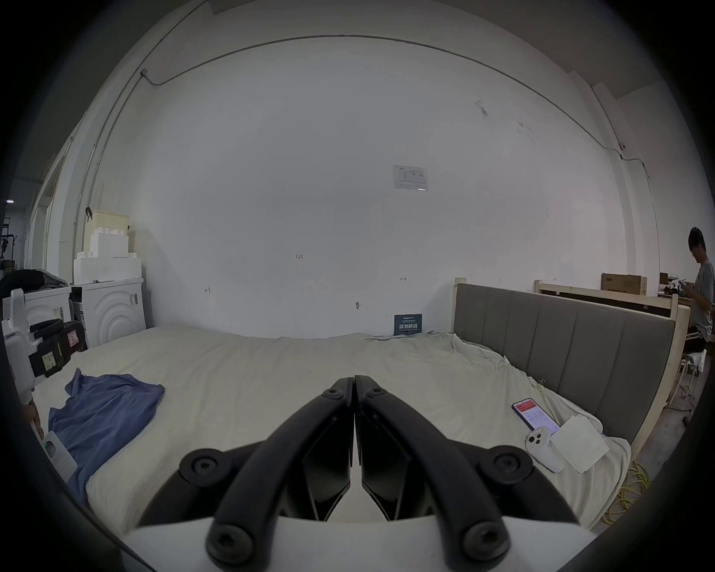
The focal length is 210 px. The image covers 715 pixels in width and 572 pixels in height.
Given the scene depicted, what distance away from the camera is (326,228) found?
117.4 cm

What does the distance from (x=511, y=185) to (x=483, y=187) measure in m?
0.30

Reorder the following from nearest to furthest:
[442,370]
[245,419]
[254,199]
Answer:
[245,419]
[442,370]
[254,199]

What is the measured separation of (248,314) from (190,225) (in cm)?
75.2

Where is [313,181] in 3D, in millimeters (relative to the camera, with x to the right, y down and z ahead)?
(-263, -623, 1144)

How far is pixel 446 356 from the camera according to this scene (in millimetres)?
802

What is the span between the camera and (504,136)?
1185 millimetres

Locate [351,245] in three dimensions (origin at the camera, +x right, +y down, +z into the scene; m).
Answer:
(-0.036, -0.237, 1.191)

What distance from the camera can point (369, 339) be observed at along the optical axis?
3.691ft

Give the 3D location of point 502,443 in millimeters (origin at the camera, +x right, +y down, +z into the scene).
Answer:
(329, 355, 315)

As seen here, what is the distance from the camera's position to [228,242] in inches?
44.87

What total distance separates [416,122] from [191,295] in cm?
193.9

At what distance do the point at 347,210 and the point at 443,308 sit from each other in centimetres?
83.7

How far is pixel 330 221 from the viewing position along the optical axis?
1.17 meters

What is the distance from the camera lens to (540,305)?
52.0 cm

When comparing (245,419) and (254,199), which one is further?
(254,199)

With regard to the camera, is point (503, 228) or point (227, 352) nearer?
point (227, 352)

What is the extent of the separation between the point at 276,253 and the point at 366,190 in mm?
645

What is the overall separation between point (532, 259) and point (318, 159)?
5.587 ft

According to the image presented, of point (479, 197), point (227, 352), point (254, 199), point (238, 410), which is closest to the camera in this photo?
point (238, 410)

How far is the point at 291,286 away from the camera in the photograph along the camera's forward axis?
1.19m

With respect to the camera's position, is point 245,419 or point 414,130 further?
point 414,130

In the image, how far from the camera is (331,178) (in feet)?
3.77
